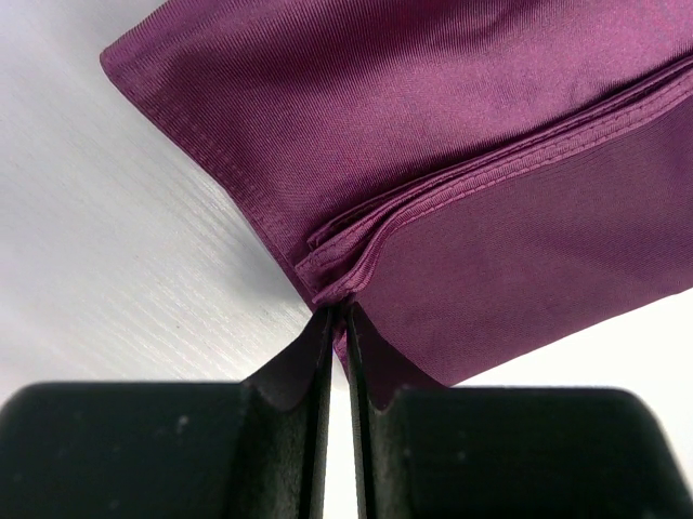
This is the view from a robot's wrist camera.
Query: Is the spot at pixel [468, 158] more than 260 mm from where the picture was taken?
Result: No
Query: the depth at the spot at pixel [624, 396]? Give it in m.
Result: Around 0.032 m.
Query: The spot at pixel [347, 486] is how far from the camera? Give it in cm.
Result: About 20.7 cm from the camera.
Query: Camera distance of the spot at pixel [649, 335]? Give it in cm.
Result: The spot at pixel [649, 335] sits about 18.2 cm away.
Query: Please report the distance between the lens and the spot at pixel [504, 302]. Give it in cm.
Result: The depth is 15.6 cm.
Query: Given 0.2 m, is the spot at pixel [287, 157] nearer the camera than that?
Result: Yes
